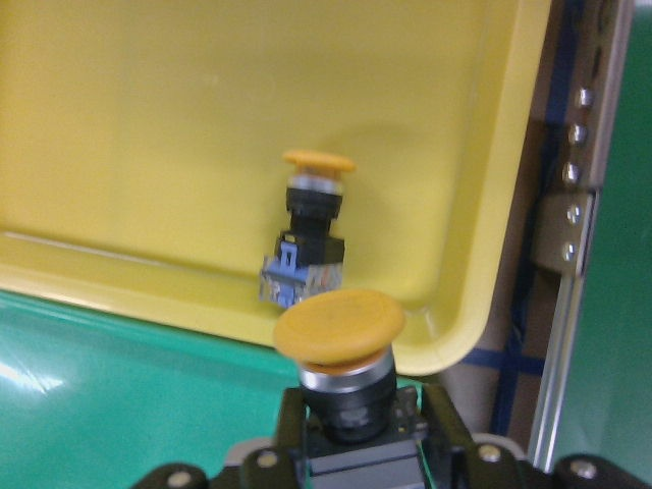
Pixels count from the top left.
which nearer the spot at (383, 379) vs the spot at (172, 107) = spot at (383, 379)
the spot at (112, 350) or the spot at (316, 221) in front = spot at (316, 221)
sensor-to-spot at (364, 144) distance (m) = 0.258
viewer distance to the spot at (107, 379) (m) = 0.294
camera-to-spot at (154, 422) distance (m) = 0.293
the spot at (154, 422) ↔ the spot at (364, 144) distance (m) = 0.211
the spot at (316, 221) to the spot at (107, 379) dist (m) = 0.173
